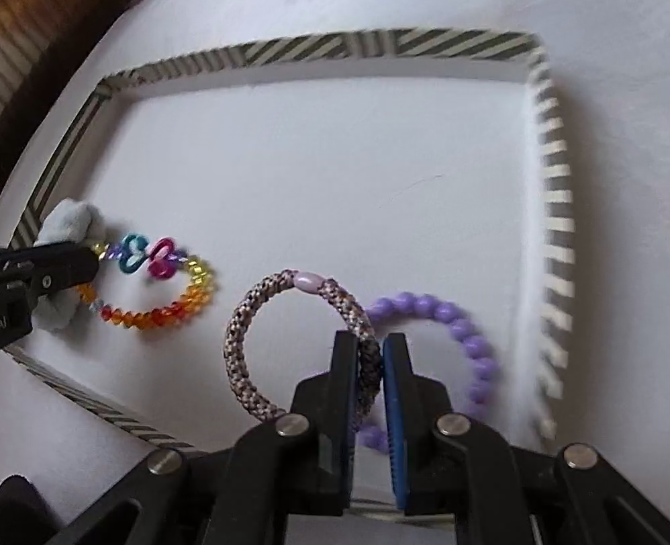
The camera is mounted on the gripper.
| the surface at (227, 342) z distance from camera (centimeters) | 14 |
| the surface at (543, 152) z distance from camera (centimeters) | 17 |
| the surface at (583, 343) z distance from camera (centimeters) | 15 |
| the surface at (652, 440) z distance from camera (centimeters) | 12 |
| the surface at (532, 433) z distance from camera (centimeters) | 12 |
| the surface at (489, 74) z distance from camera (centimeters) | 20 |
